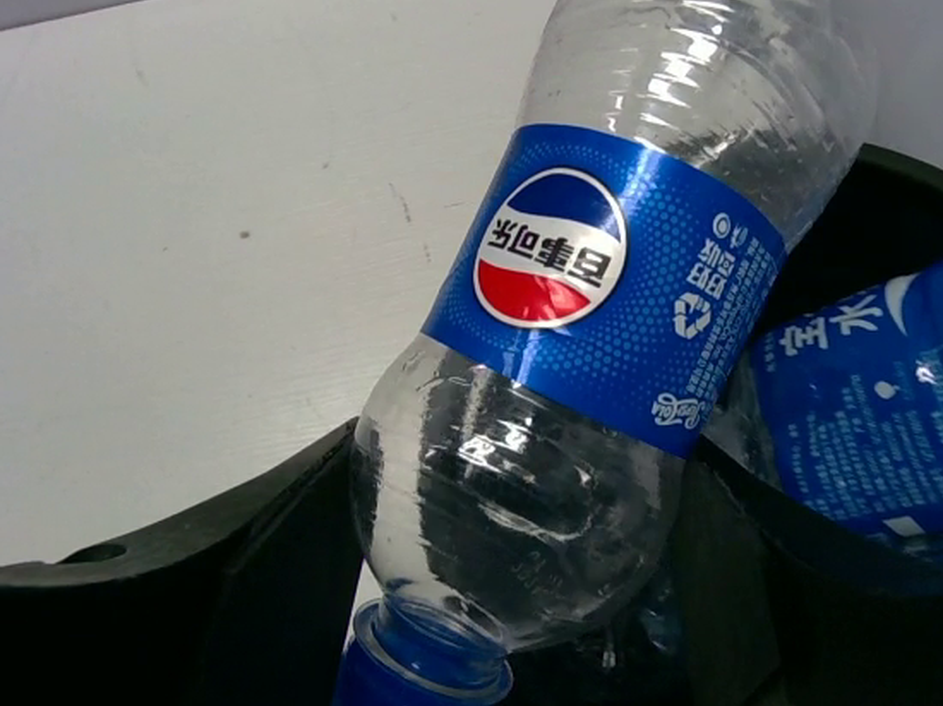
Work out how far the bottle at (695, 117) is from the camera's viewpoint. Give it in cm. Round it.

12 cm.

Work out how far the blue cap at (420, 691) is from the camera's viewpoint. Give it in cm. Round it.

11 cm.

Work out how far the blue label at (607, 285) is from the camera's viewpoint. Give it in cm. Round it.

11 cm.

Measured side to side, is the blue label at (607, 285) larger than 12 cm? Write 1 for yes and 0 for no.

0

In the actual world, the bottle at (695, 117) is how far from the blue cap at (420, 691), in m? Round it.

0.11 m.

